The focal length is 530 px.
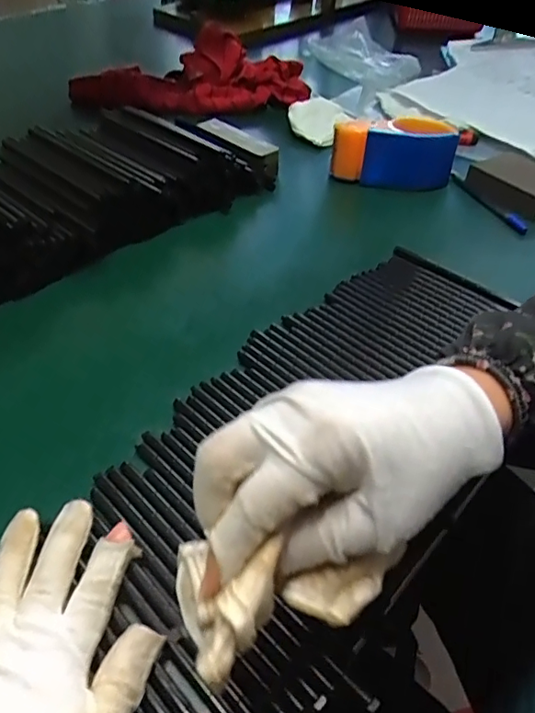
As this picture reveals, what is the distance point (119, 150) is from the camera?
0.584 metres

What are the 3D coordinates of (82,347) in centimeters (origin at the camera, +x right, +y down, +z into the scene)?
(-14.9, -0.7, 42.5)

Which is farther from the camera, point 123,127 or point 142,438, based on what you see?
point 123,127

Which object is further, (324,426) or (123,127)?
(123,127)

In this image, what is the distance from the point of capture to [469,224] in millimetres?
615

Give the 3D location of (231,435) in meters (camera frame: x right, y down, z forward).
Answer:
(-0.014, 0.031, 0.203)

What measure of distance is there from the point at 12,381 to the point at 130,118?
368 mm

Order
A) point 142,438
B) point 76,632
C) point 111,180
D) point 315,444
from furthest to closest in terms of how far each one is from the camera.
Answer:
point 111,180 → point 142,438 → point 76,632 → point 315,444

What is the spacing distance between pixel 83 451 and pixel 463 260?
54.2cm

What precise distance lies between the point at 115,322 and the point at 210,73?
19.69 inches

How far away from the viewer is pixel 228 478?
202 mm

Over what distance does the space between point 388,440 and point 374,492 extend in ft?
0.064

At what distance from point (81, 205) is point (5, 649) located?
379mm

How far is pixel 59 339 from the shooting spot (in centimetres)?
43.1

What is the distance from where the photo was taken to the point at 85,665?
0.767 feet

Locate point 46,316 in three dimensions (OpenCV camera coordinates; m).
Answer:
(-0.189, -0.034, 0.452)

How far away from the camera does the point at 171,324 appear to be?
0.443 m

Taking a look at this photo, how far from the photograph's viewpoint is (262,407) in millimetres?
214

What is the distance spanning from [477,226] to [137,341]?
420 millimetres

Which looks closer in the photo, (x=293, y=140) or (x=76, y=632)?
(x=76, y=632)

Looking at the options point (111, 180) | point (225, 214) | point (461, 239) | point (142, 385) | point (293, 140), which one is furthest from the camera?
point (293, 140)

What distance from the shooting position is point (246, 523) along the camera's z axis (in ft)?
0.620

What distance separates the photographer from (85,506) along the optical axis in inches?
11.72
